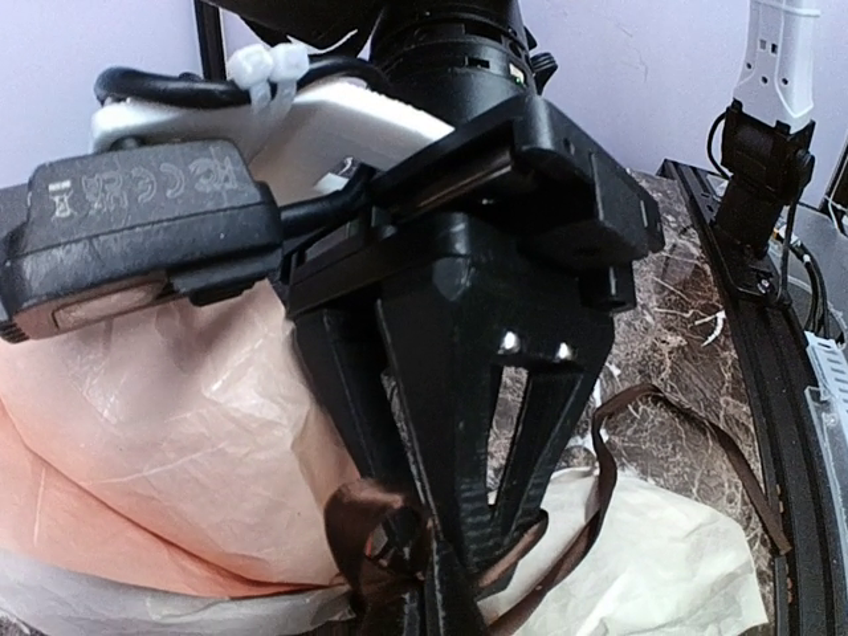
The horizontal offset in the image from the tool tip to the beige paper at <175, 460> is 2.6 inches left.
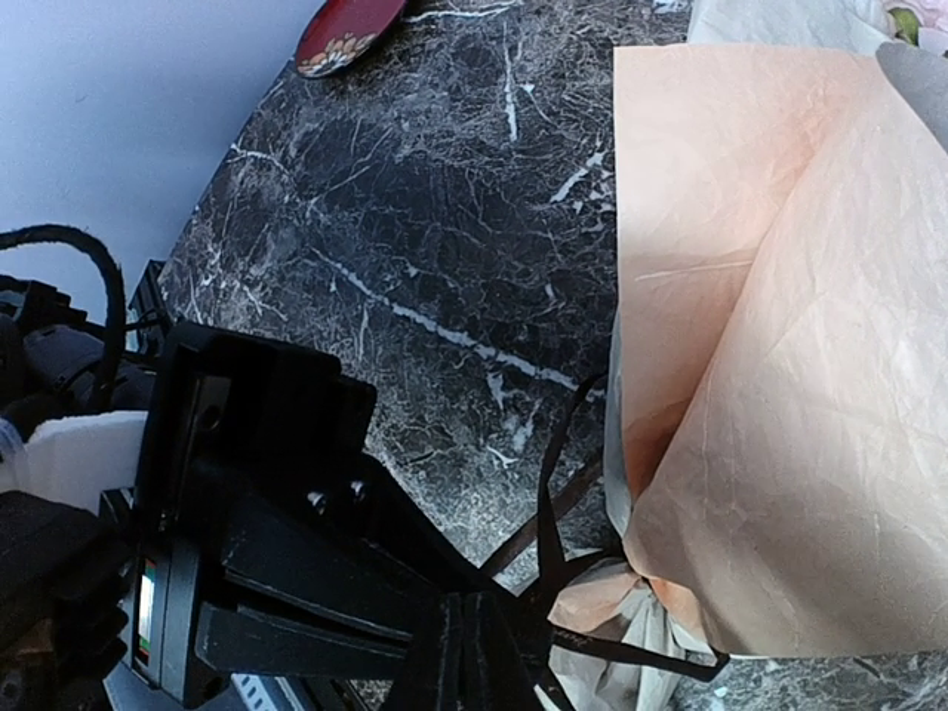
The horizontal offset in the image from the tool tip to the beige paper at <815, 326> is 2.6 inches right.
